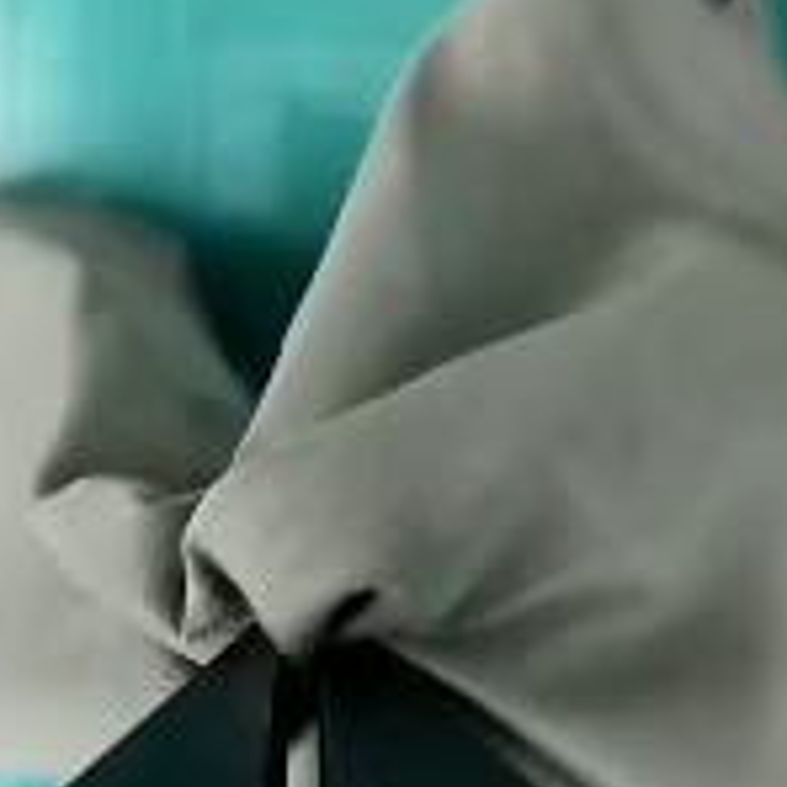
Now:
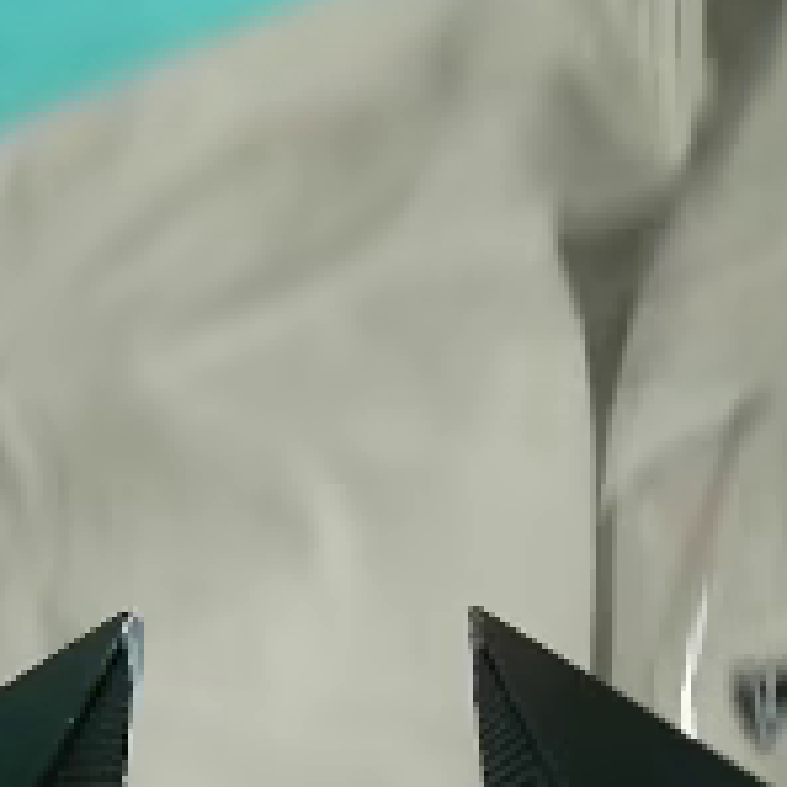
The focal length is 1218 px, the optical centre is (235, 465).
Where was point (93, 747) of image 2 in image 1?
on the gripper
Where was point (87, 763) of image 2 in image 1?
on the gripper
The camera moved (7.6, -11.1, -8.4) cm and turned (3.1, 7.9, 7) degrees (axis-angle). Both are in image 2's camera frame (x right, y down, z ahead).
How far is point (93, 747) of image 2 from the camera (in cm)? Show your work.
Same point in image 1: it moves with the camera, so can't triangulate
Estimated depth ≈ 13.9 cm
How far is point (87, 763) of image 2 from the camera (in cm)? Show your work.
Same point in image 1: it moves with the camera, so can't triangulate
Estimated depth ≈ 13.8 cm
